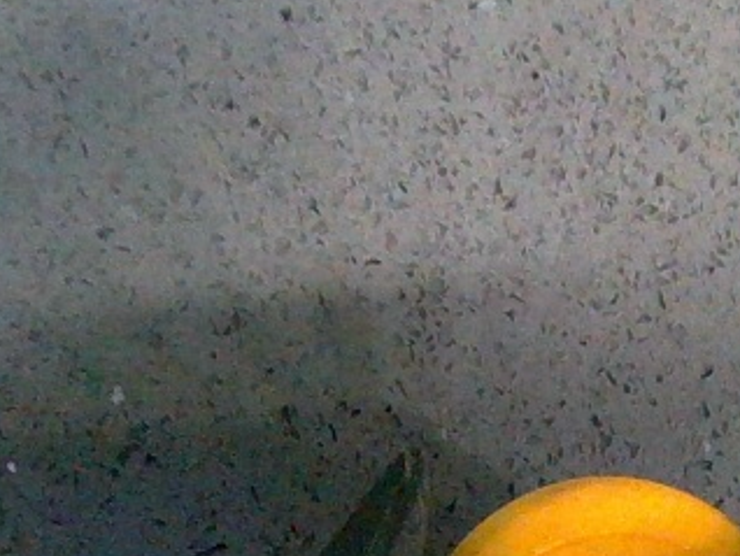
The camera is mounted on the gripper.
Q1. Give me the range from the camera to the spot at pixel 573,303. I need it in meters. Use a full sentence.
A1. Seen from the camera, the spot at pixel 573,303 lies at a depth of 0.180 m.

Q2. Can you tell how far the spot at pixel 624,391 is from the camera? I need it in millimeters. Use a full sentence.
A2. In this image, the depth of the spot at pixel 624,391 is roughly 171 mm.

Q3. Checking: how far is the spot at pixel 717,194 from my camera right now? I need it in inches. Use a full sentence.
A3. Relative to the camera, the spot at pixel 717,194 sits at a depth of 7.3 in.

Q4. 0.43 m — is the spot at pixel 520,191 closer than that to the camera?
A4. Yes.

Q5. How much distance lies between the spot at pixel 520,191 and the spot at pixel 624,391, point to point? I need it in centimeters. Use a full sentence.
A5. Taking depth into account, the spot at pixel 520,191 and the spot at pixel 624,391 are 4.8 cm apart.

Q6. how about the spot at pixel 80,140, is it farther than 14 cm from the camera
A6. Yes.

